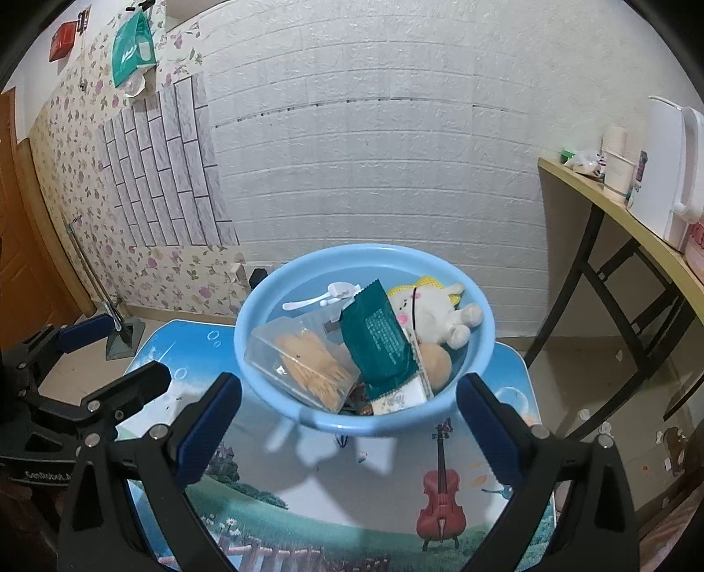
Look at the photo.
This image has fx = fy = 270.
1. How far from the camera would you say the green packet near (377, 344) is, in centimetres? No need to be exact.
20
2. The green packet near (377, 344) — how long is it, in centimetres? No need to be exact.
8
